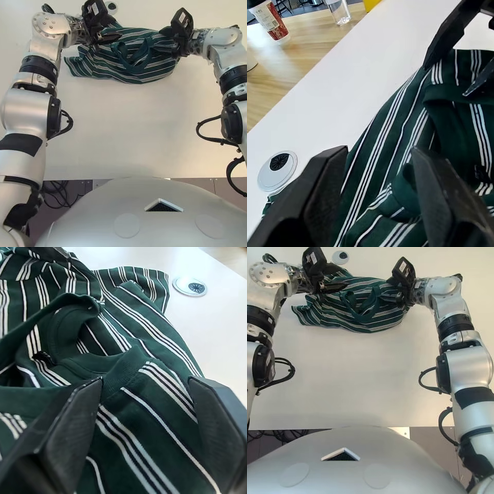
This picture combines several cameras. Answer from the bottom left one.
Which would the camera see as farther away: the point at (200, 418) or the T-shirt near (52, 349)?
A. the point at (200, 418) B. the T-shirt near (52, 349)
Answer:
B. the T-shirt near (52, 349)
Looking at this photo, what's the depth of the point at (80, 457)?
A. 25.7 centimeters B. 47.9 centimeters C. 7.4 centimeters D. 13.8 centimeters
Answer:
C. 7.4 centimeters
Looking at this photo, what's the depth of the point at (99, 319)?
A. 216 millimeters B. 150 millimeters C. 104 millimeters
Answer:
B. 150 millimeters
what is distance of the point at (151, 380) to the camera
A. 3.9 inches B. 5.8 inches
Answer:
A. 3.9 inches
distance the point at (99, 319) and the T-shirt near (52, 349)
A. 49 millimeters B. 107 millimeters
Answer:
A. 49 millimeters
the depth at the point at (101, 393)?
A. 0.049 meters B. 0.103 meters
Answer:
B. 0.103 meters
